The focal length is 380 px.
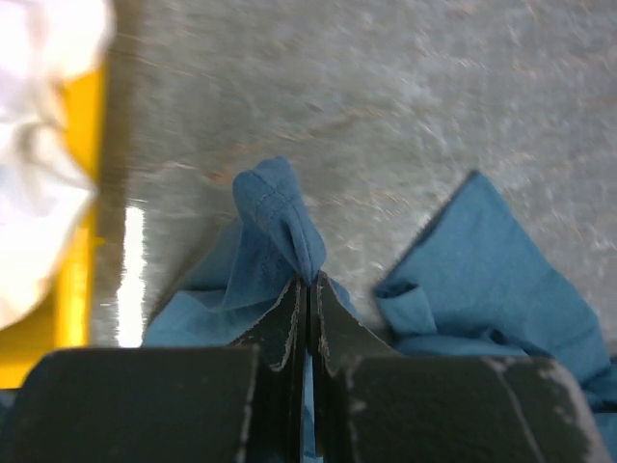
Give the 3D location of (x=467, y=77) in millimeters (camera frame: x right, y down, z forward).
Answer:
(120, -121, 293)

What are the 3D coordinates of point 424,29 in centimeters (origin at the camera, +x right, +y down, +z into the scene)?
(8.1, -15.0, 27.5)

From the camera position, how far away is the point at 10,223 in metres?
0.158

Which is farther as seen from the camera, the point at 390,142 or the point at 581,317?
the point at 581,317

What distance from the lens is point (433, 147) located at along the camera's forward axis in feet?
0.961

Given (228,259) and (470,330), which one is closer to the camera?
(228,259)

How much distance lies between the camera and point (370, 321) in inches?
11.82

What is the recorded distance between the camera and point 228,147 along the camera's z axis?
0.804 ft

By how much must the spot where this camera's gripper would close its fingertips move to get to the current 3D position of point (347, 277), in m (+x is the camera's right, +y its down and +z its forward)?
(0.027, 0.015, 0.138)

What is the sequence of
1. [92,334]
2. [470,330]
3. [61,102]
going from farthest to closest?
[470,330] > [92,334] > [61,102]

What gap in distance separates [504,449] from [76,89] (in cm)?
19.6

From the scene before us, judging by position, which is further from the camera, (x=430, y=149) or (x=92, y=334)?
(x=430, y=149)

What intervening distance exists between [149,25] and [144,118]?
0.175 feet

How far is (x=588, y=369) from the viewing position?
1.260ft

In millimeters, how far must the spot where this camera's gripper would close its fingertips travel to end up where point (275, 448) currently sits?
93

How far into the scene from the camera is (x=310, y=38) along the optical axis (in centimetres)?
25.0

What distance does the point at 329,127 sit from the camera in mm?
264

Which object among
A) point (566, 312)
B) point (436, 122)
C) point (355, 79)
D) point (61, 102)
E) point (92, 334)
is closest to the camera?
point (61, 102)

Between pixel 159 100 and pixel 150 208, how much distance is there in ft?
0.217

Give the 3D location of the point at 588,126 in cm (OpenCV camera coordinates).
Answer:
(25.1, -9.7, 34.1)

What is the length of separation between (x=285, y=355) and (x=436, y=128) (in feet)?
0.865

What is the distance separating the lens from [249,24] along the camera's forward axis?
23.7 cm

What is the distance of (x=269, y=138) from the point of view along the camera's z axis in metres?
0.252

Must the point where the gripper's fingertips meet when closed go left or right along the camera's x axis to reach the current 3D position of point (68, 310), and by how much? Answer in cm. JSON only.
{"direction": "left", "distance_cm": 11.3}

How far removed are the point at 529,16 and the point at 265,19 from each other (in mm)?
218

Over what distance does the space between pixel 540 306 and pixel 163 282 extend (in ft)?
1.095

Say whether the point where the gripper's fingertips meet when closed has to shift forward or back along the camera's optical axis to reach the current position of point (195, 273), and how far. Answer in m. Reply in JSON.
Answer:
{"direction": "forward", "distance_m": 0.099}
